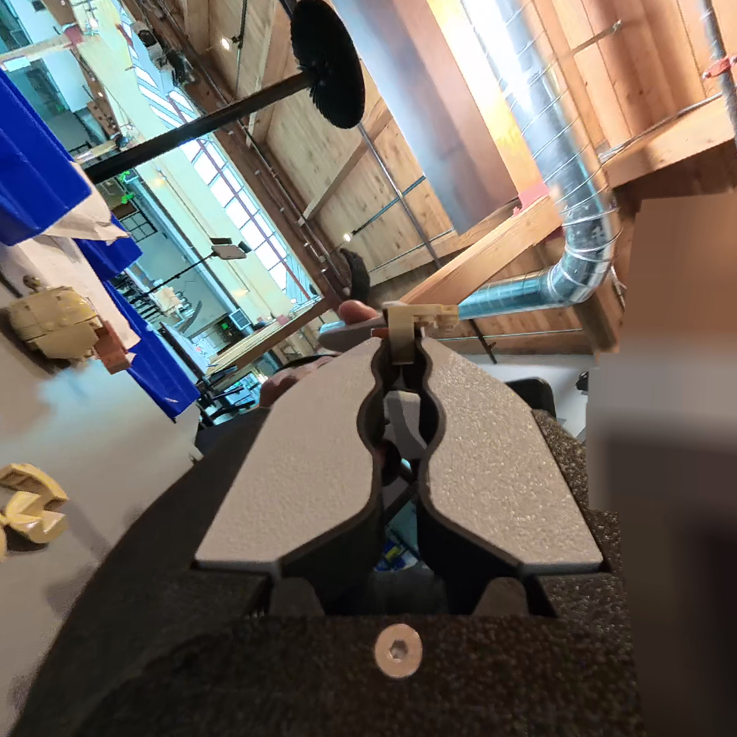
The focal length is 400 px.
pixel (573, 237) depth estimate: 1.96 metres
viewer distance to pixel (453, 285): 2.02 metres
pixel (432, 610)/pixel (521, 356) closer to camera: pixel (432, 610)
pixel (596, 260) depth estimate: 1.96 metres
